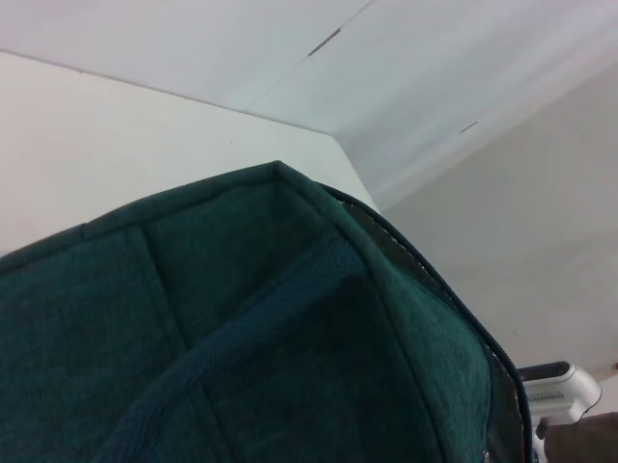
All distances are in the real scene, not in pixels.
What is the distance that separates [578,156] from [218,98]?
4.087 ft

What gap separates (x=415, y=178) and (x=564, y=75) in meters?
0.44

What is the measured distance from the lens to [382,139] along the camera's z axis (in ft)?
3.54

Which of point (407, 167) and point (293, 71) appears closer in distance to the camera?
point (293, 71)

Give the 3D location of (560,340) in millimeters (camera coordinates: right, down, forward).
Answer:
(723, 301, 1667)

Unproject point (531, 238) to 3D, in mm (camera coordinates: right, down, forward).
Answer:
(637, 13, 1648)

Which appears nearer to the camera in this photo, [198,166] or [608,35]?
[198,166]

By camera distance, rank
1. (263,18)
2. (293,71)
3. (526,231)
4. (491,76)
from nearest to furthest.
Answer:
(263,18), (293,71), (491,76), (526,231)

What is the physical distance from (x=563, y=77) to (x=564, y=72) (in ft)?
0.12

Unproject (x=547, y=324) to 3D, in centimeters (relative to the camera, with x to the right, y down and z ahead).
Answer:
(69.1, 25.6, 167.3)

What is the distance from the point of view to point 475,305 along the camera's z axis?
1745 millimetres

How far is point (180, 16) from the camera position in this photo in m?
0.48

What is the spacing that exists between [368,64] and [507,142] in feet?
3.37

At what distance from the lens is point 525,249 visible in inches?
65.32

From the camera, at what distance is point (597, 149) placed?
1.55 meters

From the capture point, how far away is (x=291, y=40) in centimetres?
59.4

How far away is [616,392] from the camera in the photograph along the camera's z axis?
163.3 cm

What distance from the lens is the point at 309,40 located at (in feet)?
2.00

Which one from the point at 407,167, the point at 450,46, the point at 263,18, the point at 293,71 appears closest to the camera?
the point at 263,18

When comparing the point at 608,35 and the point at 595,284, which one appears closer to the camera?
the point at 608,35

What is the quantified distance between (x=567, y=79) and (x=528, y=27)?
546 mm

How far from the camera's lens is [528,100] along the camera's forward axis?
4.496 feet

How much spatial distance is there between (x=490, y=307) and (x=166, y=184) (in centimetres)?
142.3
